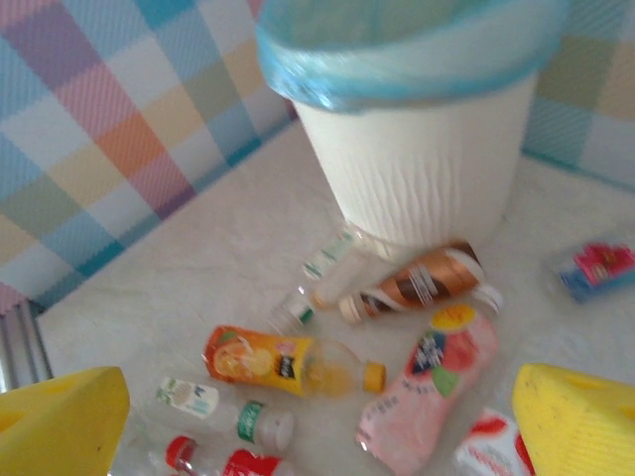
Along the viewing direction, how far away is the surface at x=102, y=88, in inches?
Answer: 23.5 inches
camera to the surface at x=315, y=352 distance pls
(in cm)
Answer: 41.4 centimeters
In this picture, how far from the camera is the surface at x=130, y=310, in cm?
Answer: 59.3 centimeters
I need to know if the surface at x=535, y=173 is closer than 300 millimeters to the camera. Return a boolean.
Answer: false
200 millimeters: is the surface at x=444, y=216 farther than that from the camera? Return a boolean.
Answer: true
